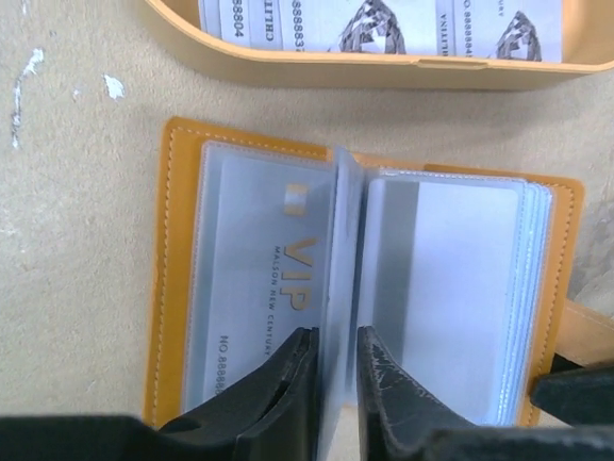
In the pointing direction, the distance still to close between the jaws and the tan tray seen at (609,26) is 11.2 centimeters.
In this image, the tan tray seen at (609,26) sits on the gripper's right.
